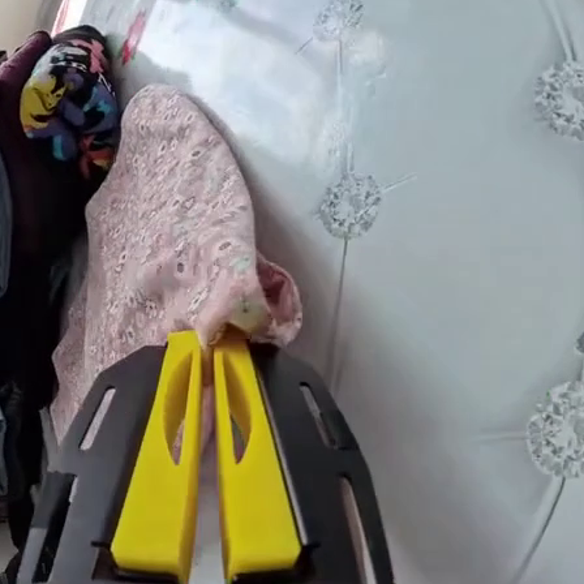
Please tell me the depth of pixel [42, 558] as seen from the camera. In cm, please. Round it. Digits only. 4
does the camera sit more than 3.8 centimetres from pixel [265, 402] yes
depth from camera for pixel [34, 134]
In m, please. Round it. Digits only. 0.34
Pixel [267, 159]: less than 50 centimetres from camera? yes
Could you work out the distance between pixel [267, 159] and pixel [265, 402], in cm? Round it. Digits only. 17
